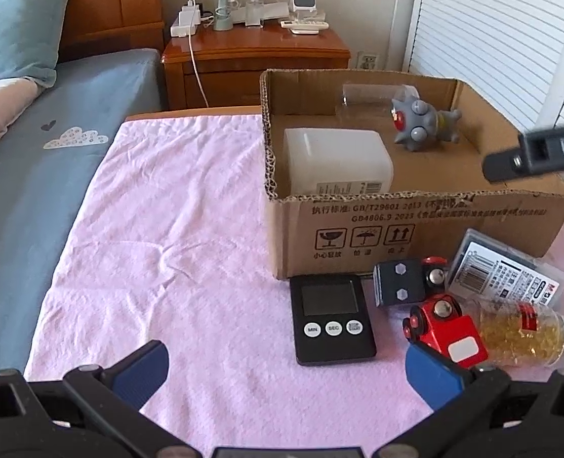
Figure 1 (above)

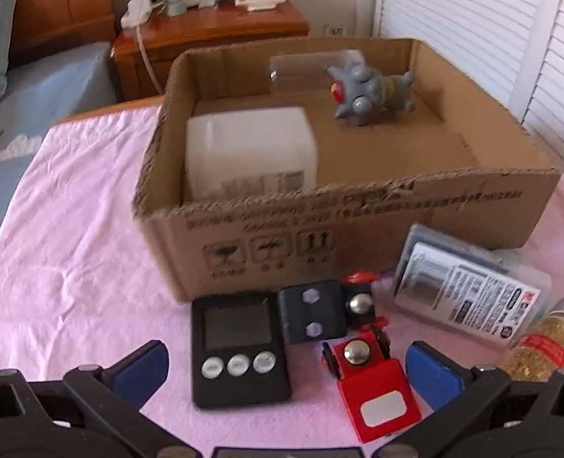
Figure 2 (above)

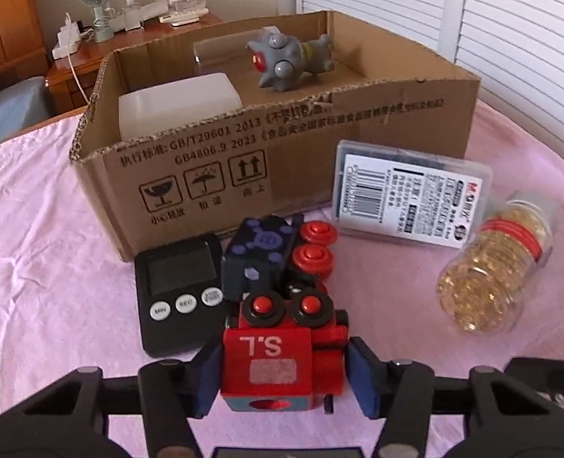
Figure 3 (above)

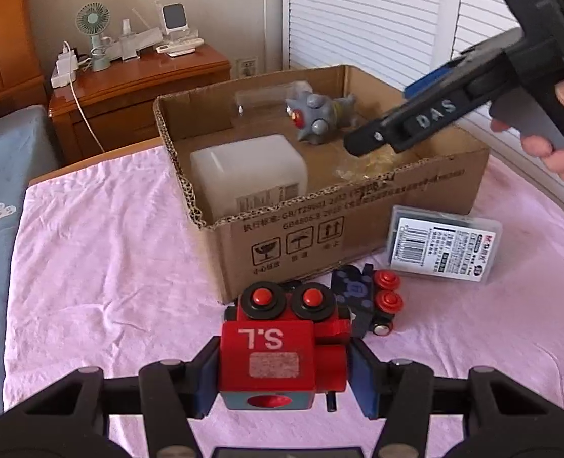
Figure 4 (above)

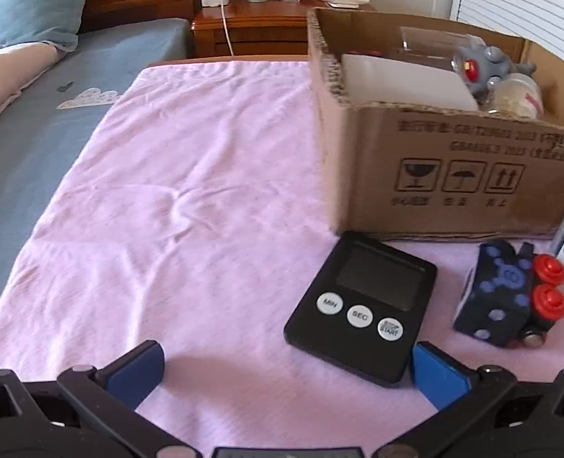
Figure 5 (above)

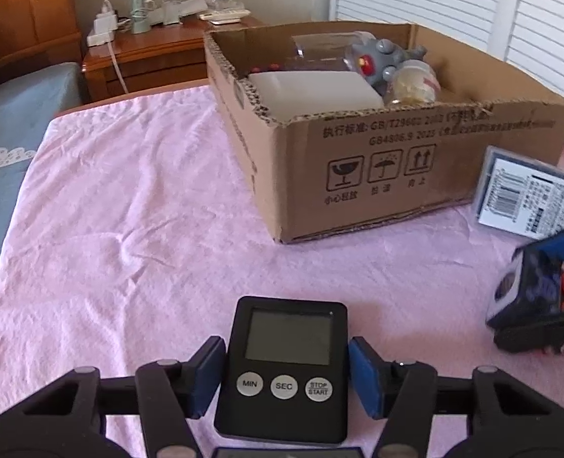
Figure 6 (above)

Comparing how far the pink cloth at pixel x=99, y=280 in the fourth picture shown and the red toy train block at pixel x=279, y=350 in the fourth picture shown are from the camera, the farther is the pink cloth.
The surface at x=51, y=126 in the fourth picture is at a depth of 829 mm.
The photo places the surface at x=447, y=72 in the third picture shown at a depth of 242 mm.
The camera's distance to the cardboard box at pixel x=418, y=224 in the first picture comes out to 246 mm.
